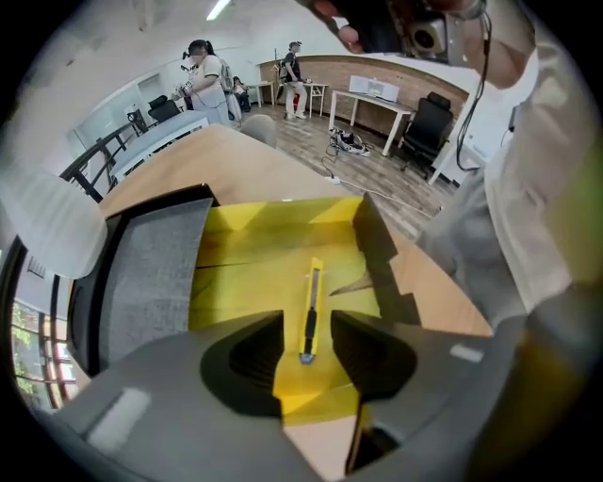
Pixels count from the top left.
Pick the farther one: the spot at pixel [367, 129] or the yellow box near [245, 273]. The farther one is the spot at pixel [367, 129].
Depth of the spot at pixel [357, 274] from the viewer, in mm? Approximately 159 millimetres.
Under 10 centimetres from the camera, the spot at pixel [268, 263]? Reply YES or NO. NO
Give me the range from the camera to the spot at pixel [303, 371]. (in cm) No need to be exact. It's roughly 11 centimetres from the lens.
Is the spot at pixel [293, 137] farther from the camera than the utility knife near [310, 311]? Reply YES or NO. YES
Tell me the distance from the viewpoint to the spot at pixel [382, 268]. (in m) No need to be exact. It's roughly 0.14 metres from the lens.
